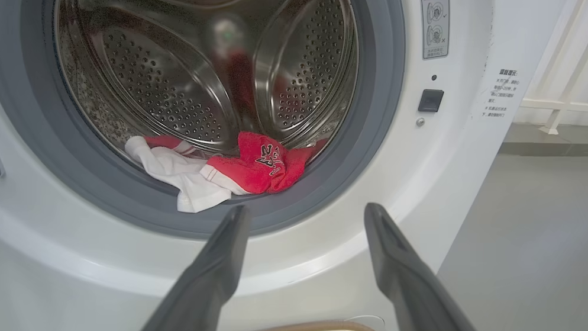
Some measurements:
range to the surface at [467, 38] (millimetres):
245
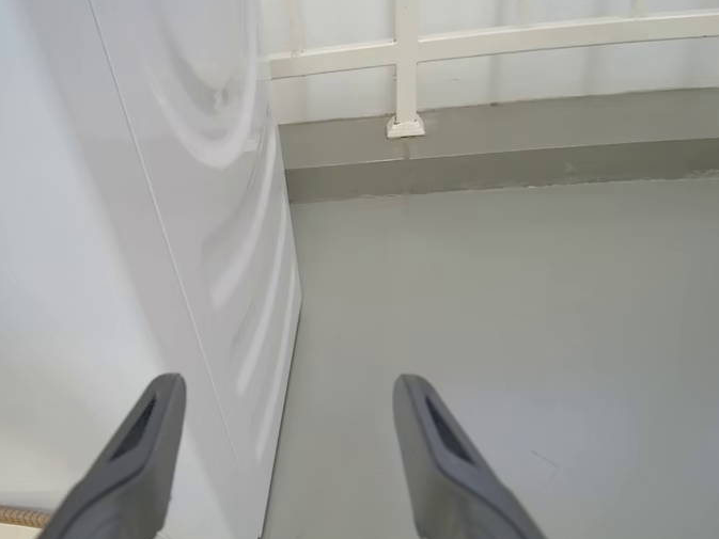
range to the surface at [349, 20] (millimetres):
1115
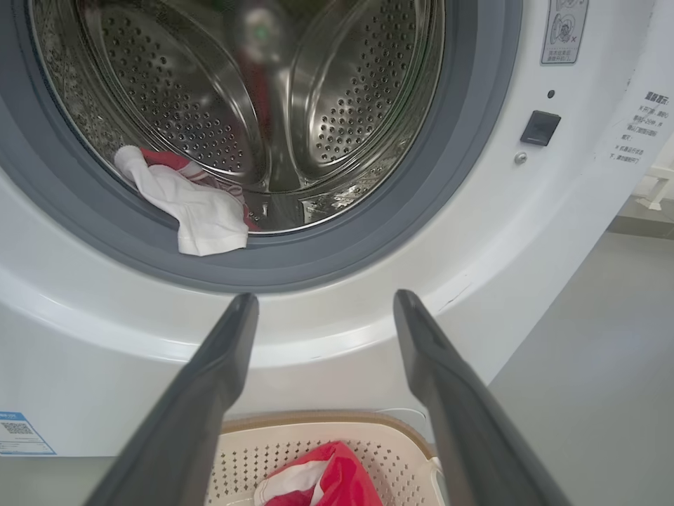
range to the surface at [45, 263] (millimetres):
256
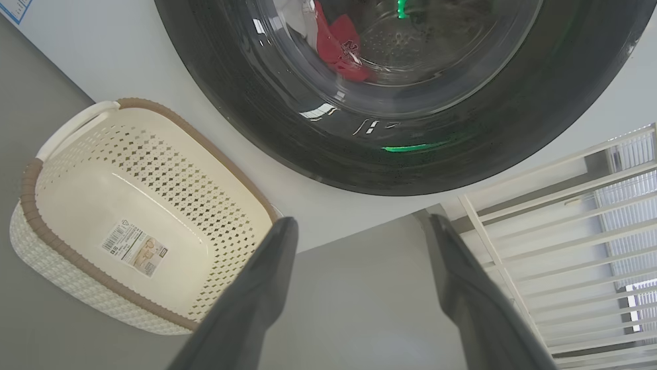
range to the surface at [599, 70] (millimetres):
283
